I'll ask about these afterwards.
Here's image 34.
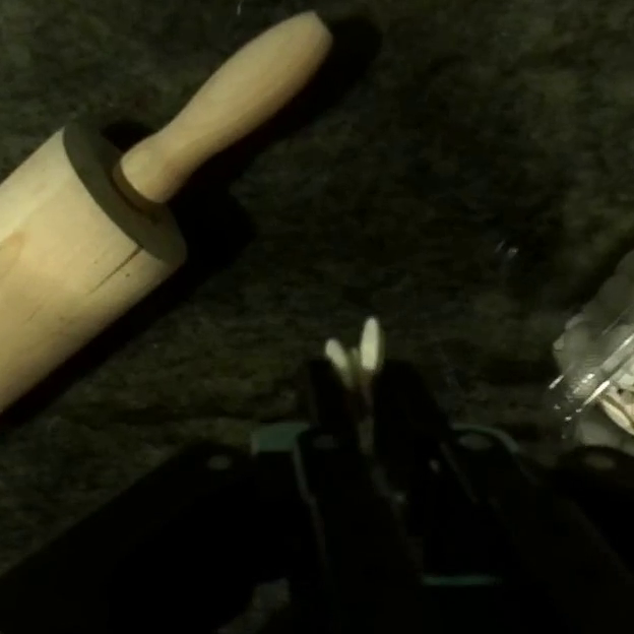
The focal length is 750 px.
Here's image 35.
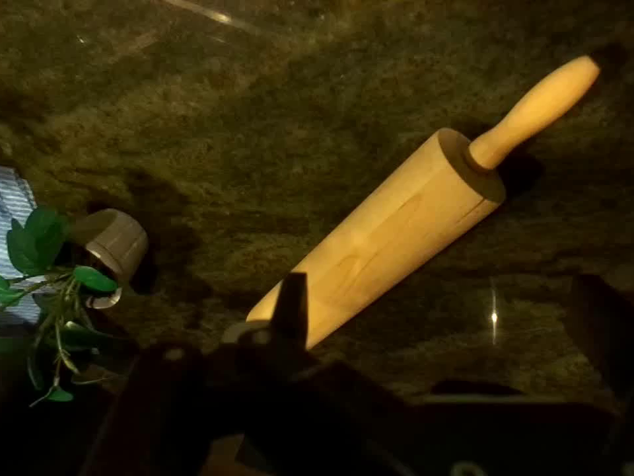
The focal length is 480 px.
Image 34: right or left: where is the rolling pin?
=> Left.
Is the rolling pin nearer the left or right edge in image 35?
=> Right.
